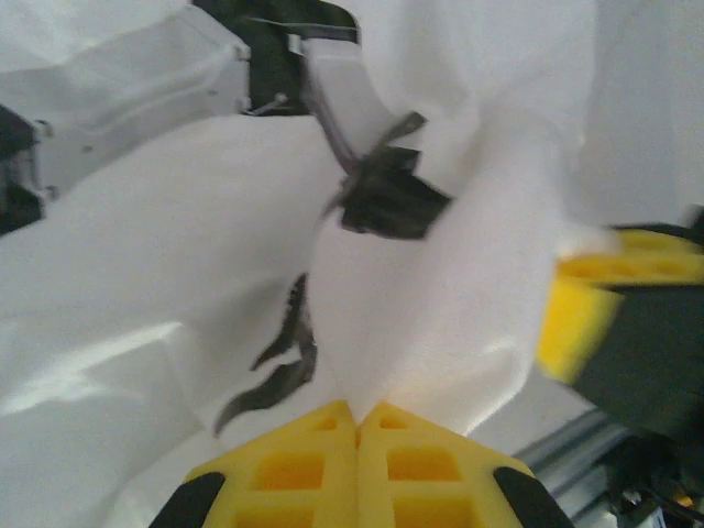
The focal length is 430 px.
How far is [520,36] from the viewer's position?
0.28 m

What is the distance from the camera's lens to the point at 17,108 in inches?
5.98

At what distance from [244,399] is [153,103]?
0.432 feet

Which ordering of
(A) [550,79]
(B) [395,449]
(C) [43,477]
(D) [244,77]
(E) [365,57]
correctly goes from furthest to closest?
1. (A) [550,79]
2. (E) [365,57]
3. (D) [244,77]
4. (C) [43,477]
5. (B) [395,449]

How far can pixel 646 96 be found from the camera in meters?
0.35

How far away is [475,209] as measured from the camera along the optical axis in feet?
0.39

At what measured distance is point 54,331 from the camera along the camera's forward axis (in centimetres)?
15.9

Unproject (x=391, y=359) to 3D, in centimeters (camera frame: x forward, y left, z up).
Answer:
(9.9, -0.9, -2.2)

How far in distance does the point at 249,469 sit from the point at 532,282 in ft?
0.29

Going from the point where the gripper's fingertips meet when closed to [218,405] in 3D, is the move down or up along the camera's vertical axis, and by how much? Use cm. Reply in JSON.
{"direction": "down", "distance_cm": 2.7}

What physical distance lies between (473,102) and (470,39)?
0.04 meters

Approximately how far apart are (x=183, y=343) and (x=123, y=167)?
0.246 feet

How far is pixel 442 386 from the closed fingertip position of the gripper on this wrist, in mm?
22

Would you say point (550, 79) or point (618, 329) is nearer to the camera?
point (618, 329)

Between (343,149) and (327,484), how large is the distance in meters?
0.18

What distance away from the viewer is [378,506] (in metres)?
0.06

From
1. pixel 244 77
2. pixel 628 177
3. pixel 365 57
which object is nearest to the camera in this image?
pixel 244 77

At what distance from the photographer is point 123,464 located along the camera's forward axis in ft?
0.56

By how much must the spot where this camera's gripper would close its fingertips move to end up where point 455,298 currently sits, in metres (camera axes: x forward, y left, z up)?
(0.013, -0.024, 0.026)

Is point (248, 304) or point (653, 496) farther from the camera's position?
point (653, 496)

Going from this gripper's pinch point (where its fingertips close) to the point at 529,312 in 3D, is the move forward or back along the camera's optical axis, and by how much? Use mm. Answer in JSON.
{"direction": "forward", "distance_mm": 24}

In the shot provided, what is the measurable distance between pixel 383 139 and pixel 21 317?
6.88 inches

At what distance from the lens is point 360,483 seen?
61 mm

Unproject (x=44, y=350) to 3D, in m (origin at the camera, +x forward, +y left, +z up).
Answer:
(0.158, 0.114, -0.032)

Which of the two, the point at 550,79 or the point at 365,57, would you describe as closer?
the point at 365,57

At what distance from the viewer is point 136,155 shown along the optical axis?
0.561 feet

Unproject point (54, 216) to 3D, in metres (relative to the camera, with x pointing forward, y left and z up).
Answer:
(0.158, 0.110, 0.017)
